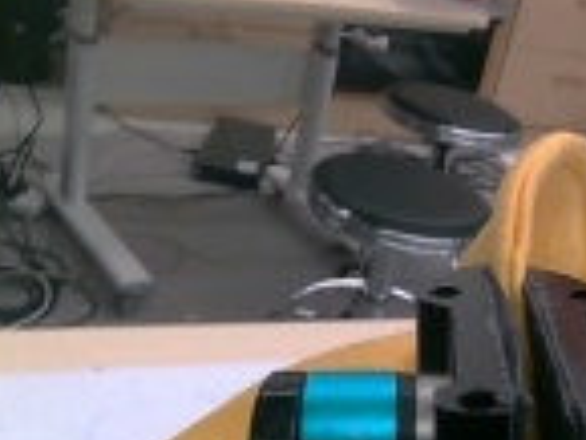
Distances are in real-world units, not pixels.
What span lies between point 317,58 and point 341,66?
846 mm

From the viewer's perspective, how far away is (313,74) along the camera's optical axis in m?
2.248

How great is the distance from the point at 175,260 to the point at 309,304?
33.5cm

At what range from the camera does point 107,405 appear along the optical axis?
0.491m

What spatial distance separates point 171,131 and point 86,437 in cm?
245.7

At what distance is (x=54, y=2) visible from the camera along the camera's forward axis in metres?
2.939

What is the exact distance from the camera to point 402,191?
150.1 cm

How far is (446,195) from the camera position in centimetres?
152.4

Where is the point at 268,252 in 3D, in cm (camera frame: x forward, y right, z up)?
(222.9, -5.3, -8.4)

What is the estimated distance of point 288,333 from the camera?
61.6 cm

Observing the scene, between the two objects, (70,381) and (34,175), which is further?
(34,175)

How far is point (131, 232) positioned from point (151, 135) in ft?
2.249

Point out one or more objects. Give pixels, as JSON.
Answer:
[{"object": "yellow brim", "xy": [555, 211]}]

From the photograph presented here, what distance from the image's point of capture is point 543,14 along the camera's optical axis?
3139 mm

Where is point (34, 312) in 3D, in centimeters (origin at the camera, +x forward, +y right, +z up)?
(174.3, -48.2, -18.1)

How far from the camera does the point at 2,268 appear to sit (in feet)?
6.070
